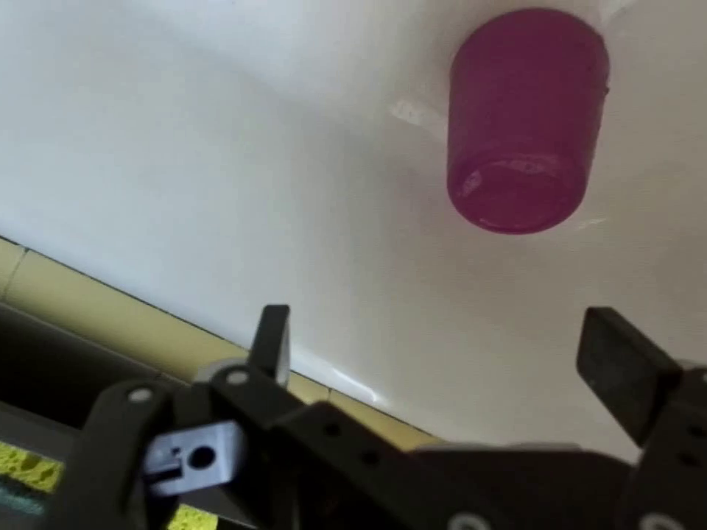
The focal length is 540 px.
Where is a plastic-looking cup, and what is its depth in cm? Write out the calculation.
Position in the image: (530, 61)
Edge pixels: (449, 117), (599, 124)
Size in the image = √((599 − 449)² + (124 − 117)²) = 150 px
Physical size ≈ 6.3 cm
Distance from the camera = focal length × physical size / size in the image = 540 × 6.3 / 150 = 22.7 cm
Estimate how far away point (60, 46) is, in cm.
24.9
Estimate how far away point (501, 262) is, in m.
0.327
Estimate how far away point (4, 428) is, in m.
0.185
